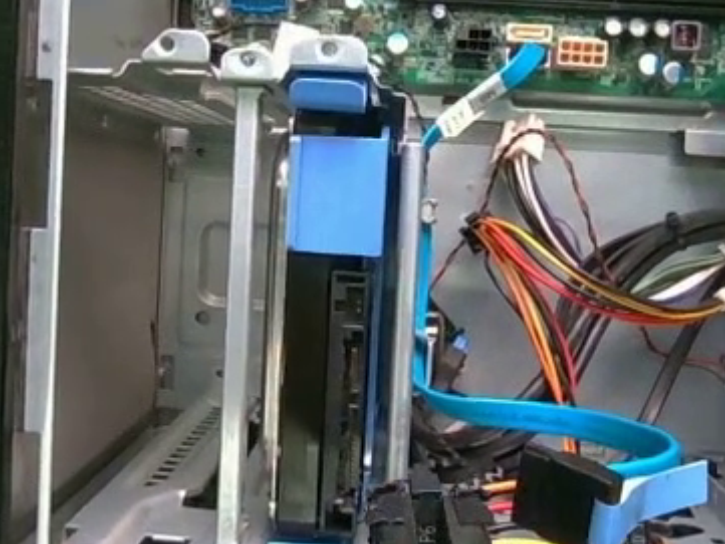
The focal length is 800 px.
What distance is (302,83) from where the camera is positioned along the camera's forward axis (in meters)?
0.169

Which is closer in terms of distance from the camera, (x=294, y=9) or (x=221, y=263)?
(x=294, y=9)

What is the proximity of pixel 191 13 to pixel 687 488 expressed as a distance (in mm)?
257

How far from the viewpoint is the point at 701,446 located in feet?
1.102

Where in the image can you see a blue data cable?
[563,426]

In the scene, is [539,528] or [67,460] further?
[67,460]

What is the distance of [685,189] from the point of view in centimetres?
32.4

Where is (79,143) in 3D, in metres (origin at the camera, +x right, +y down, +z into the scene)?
(-0.086, -0.039, 0.238)

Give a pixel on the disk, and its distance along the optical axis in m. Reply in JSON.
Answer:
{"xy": [330, 338], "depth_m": 0.185}

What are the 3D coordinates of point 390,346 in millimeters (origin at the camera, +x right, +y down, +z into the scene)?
(7, 17, 190)

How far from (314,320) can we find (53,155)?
0.224 feet

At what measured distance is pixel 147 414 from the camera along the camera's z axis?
0.314 meters

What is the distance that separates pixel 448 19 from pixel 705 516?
20.8 centimetres

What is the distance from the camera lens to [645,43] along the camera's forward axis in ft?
1.006

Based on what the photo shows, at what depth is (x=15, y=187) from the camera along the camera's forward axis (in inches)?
6.55

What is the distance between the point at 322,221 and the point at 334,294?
17 millimetres

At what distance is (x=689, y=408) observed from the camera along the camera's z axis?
0.334 meters

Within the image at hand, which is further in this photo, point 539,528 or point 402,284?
point 402,284

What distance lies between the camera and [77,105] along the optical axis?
232 millimetres
